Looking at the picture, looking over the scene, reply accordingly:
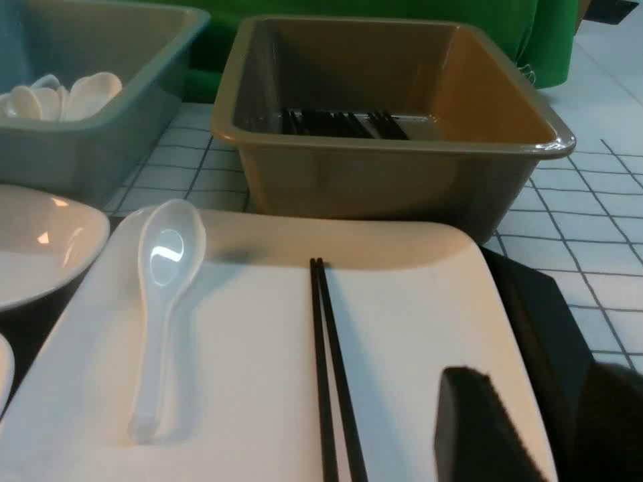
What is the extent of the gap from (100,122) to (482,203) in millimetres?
255

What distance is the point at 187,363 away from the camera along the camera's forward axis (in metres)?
0.33

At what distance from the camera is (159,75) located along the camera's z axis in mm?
448

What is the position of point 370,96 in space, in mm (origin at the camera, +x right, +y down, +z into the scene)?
(49, -145, 615)

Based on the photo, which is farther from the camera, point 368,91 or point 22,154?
point 368,91

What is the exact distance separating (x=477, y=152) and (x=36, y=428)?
280mm

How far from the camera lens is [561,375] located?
0.31 m

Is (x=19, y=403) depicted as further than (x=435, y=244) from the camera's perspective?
No

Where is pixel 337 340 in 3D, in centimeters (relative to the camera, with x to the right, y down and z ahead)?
(0.9, 5.6, 33.9)

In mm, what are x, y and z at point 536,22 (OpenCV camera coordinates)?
(226, -231, 652)

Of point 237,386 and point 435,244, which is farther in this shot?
point 435,244

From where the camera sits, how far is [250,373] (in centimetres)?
32.2

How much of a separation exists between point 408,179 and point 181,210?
0.15m

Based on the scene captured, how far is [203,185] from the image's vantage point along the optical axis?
0.50 metres

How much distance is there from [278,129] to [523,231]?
251 millimetres

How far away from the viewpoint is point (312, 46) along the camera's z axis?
589 millimetres

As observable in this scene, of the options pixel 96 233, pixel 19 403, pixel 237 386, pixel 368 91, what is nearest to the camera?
pixel 19 403

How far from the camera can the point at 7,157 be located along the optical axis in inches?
15.78

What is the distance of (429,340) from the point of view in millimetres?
349

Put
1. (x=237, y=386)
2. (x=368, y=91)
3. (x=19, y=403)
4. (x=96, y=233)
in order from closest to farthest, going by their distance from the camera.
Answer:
(x=19, y=403) < (x=237, y=386) < (x=96, y=233) < (x=368, y=91)

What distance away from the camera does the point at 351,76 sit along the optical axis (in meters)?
0.60

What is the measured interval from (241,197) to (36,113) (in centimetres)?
18.4

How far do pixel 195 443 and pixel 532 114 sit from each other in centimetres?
31.0
